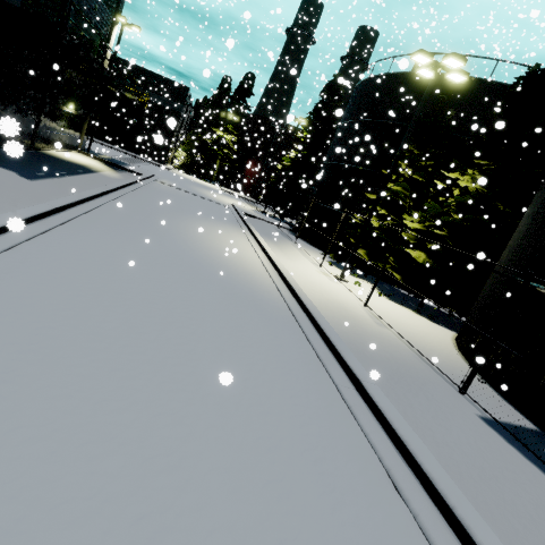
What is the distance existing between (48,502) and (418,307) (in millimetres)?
18223

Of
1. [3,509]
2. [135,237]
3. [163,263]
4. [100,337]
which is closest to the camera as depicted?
[3,509]

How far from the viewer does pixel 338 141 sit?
27300mm

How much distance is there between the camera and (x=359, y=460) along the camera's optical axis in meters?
5.09

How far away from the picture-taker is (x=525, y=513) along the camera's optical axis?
568 centimetres

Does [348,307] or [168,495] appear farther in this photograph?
[348,307]

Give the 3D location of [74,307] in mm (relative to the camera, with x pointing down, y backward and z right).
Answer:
(566, -5614, -3207)

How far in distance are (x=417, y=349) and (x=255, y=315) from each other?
508 cm

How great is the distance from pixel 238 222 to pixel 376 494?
66.1 feet

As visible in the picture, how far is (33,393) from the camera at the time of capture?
3705 millimetres

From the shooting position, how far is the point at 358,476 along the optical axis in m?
4.77

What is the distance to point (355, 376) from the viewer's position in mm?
7117

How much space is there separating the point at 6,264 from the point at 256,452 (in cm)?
530

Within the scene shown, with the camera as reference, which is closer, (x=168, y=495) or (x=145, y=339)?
(x=168, y=495)

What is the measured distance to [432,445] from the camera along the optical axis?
6.62 m

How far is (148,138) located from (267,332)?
158 ft

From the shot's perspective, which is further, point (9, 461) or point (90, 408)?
point (90, 408)

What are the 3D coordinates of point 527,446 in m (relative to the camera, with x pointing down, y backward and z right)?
(3.25, -7.36, 4.73)

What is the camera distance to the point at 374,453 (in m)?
5.38

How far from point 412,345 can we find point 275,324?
510 cm

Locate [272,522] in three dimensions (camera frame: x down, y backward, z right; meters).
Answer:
(2.39, -3.57, -0.01)

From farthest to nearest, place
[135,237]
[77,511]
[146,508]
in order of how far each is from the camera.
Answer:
1. [135,237]
2. [146,508]
3. [77,511]

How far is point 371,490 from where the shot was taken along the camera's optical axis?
182 inches
